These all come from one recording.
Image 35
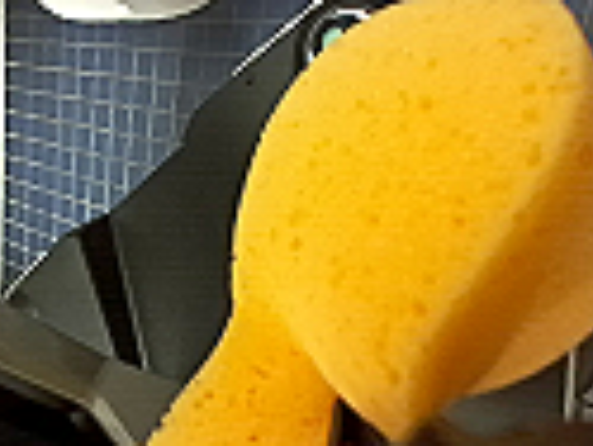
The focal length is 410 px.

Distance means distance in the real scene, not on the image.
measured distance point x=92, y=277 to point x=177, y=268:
11.5 centimeters
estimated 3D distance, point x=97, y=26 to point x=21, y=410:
76.7 centimeters
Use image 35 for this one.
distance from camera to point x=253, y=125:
32.3 centimeters
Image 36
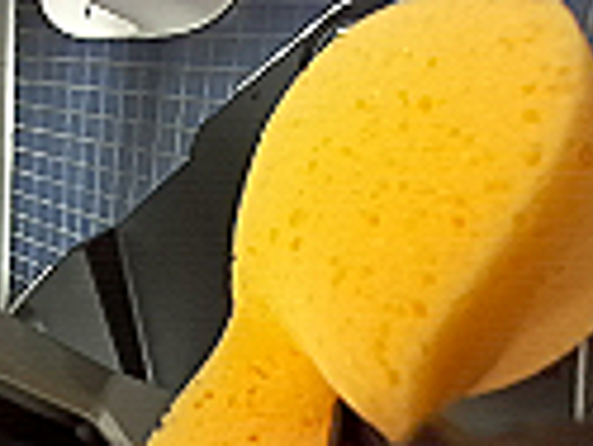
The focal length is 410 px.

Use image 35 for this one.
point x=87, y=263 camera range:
46.8 centimeters
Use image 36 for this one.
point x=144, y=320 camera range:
46.3 centimeters
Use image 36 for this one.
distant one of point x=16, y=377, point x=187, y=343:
Point x=187, y=343
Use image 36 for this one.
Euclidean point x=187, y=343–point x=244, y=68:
42.4 centimeters
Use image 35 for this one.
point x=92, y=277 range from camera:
46.5 centimeters
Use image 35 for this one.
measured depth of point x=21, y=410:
24.0 centimeters
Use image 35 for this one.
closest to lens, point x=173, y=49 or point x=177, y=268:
Point x=177, y=268
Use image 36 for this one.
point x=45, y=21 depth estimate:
88.9 centimeters
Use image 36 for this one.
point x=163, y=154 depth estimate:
75.5 centimeters
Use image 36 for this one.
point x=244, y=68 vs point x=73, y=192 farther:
Point x=73, y=192
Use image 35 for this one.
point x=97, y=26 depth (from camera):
79.3 centimeters
